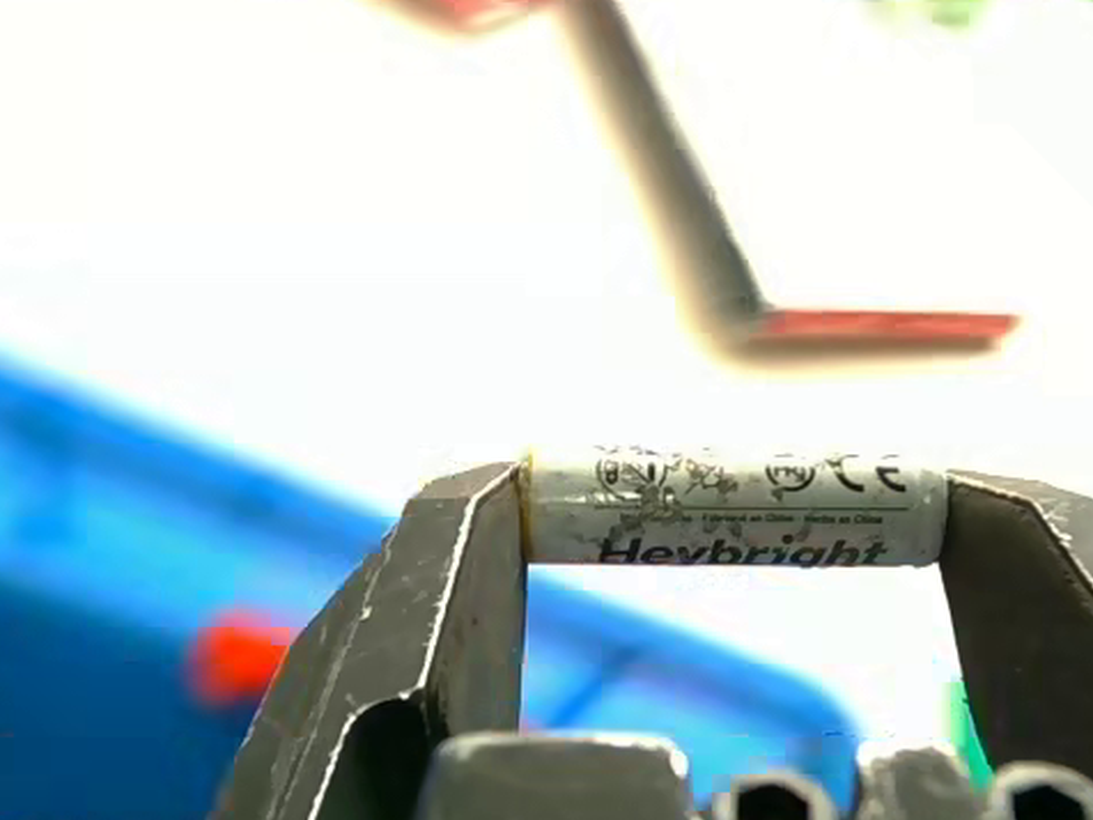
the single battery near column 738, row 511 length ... 4.8 cm
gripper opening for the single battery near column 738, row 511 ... 1.3 cm
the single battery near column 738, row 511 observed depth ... 10.5 cm
